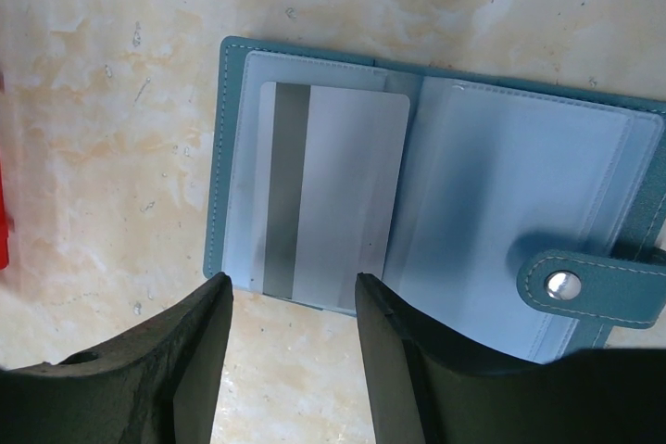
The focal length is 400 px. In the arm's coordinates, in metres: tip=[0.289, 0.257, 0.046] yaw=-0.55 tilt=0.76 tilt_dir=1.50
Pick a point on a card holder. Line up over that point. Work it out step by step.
Card holder: pixel (639, 264)
Spot straight below the gripper: (310, 268)
Gap right in the image ≈ 0.105 m
Gap up in the image ≈ 0.018 m
Image right, in the arm's axes = (cos(yaw), sin(yaw)) = (cos(-0.55), sin(-0.55)) = (0.853, -0.523)
Image up, in the arm's axes = (-sin(yaw), cos(yaw)) = (0.523, 0.853)
Move = gap right × image right + gap up × image up = 0.105 × (0.853, -0.523) + 0.018 × (0.523, 0.853) = (0.099, -0.040) m
Target = tip + move = (0.289, 0.257) + (0.099, -0.040) = (0.388, 0.217) m
Length of the move = √(0.099² + (-0.040)²) = 0.107 m
Lined up to begin with (within 0.02 m)? 0.107 ≥ 0.02, so no
